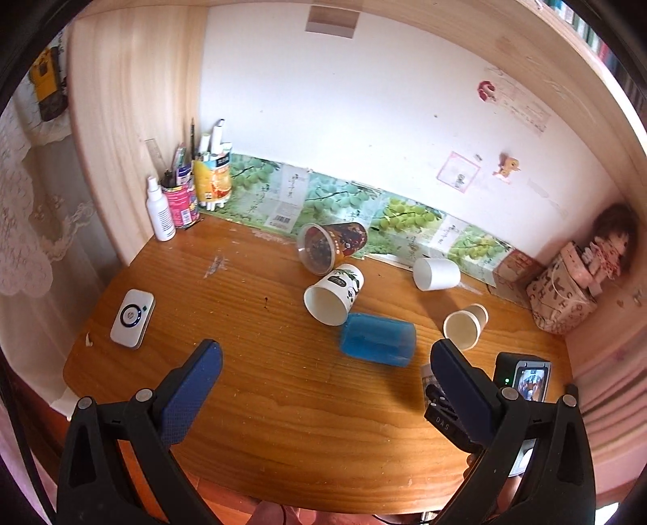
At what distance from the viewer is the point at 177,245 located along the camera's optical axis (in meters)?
0.415

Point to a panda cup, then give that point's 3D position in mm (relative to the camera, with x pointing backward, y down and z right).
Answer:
(334,293), at (-339, 32, 13)

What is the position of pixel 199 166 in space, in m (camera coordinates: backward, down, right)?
(-0.395, -0.194, -0.234)

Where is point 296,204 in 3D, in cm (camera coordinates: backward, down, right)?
(-55.1, -14.8, -6.4)

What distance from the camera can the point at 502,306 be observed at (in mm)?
494

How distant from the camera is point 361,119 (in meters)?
0.386

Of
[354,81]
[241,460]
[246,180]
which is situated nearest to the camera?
[241,460]

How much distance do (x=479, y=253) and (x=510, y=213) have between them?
135 millimetres

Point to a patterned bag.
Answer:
(562, 299)

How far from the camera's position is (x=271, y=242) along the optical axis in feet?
1.535

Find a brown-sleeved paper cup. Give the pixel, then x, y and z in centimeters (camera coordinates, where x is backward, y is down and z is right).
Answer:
(465,325), at (-37.4, 9.6, 24.4)

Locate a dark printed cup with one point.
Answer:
(330, 244)

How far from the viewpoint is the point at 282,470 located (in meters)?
0.232

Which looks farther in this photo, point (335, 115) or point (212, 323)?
point (335, 115)

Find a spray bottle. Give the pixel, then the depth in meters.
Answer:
(160, 212), 0.364 meters

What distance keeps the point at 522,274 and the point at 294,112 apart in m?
0.707

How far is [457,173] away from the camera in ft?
1.356

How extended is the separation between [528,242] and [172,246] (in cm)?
80.8

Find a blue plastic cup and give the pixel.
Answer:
[378,339]

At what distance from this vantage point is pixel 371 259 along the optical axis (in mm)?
496

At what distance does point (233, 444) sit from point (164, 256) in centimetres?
34.2

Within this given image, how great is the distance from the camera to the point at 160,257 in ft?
1.275

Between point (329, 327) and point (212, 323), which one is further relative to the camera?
point (329, 327)
